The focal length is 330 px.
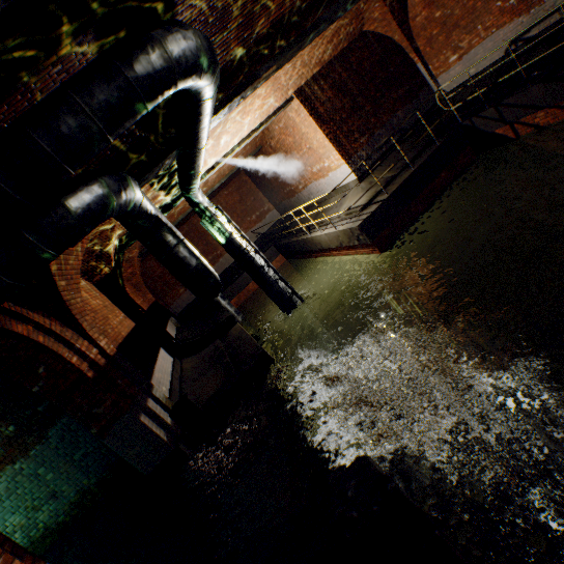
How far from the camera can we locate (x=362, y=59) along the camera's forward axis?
12573mm

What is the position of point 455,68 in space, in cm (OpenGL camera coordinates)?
(627, 770, -1246)

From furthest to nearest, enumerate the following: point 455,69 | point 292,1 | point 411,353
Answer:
point 455,69 → point 411,353 → point 292,1

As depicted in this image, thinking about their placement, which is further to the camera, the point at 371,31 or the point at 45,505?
the point at 371,31

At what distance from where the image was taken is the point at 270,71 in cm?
675

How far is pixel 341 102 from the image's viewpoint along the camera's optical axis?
12.4 metres

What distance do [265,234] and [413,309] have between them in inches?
483

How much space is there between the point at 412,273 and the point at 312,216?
681cm

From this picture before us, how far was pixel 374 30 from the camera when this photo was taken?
12545mm

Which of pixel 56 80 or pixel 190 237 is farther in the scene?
pixel 190 237

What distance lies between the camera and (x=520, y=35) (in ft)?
34.1

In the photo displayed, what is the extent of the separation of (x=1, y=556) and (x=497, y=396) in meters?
10.1

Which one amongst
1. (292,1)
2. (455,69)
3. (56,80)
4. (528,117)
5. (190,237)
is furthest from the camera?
(190,237)

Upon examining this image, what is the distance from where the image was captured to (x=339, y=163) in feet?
42.2

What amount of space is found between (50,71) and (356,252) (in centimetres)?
1014

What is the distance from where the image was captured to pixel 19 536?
581cm

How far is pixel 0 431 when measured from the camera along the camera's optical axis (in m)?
5.60

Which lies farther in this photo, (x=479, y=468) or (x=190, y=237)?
(x=190, y=237)

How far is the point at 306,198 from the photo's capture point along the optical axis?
684 inches

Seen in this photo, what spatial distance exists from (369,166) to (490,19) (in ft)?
17.3

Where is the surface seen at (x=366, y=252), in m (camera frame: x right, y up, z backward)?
(2.83, 0.98, -11.31)

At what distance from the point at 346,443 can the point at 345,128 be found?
458 inches

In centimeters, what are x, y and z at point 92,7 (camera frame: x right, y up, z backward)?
(-156, 225, -273)
